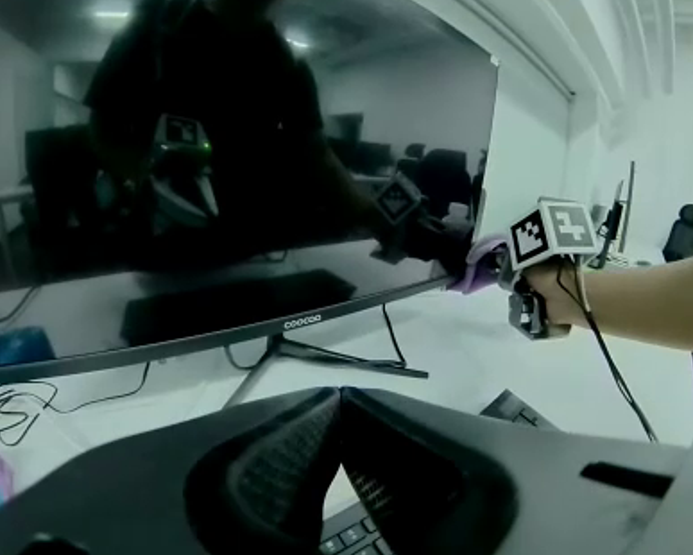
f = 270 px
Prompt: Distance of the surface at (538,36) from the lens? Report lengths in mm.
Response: around 868 millimeters

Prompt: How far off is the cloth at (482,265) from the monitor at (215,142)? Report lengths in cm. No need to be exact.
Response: around 42 centimeters

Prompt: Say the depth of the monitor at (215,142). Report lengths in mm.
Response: around 179 millimeters

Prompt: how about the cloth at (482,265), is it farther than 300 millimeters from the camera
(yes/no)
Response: yes

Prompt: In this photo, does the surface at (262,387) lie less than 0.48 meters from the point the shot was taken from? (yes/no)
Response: yes

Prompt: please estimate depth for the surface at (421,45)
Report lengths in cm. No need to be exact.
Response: around 25 centimeters

